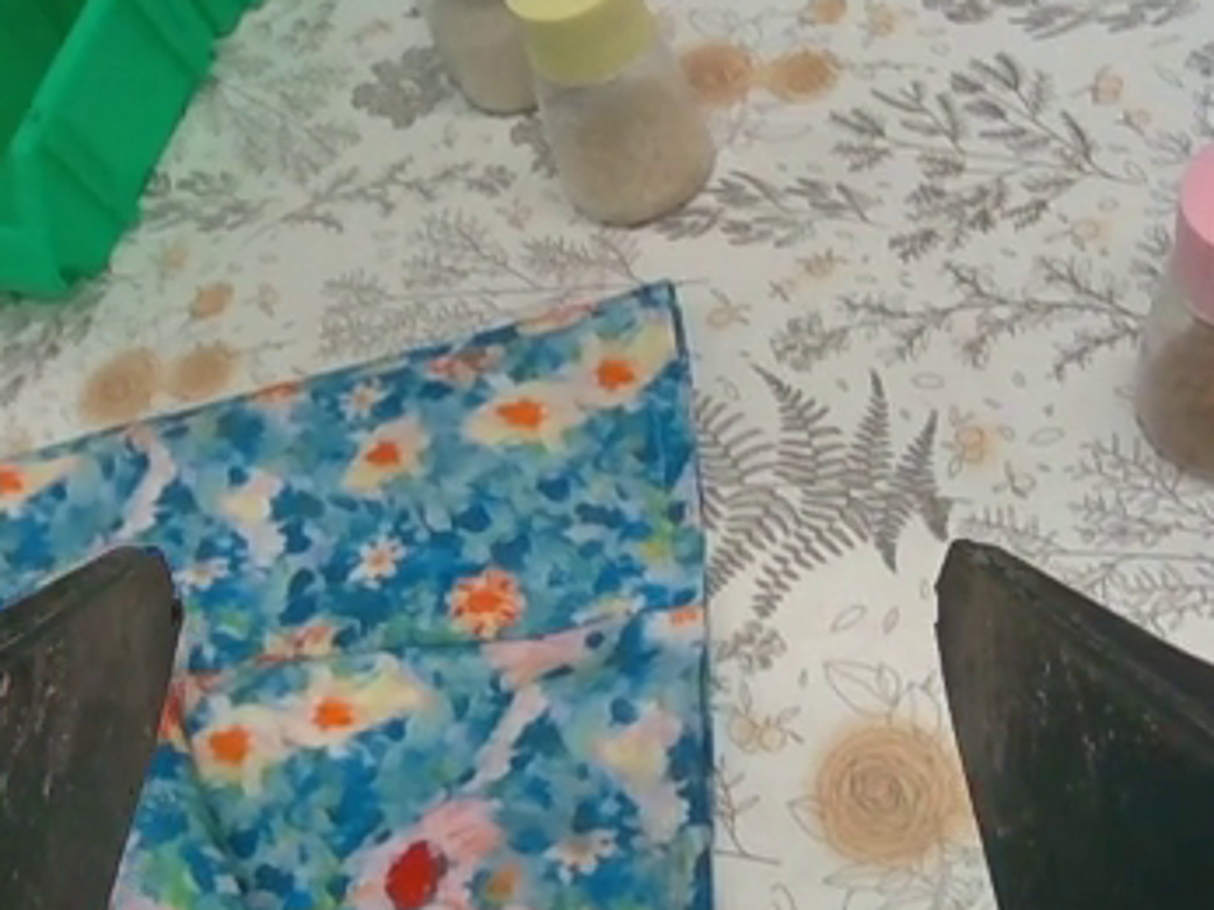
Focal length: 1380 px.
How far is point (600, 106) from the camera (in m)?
0.508
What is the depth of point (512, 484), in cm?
49.8
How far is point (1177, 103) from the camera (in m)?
0.506
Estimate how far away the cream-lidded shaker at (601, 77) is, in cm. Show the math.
Physical size ≈ 5.2 cm
Opposite edges: (541, 107), (667, 45)
Size in pixels = sqrt((667 - 541)^2 + (107 - 45)^2) = 140 px
Depth = focal length * physical size / size in pixels = 1380 * 5.2 / 140 = 51.3 cm
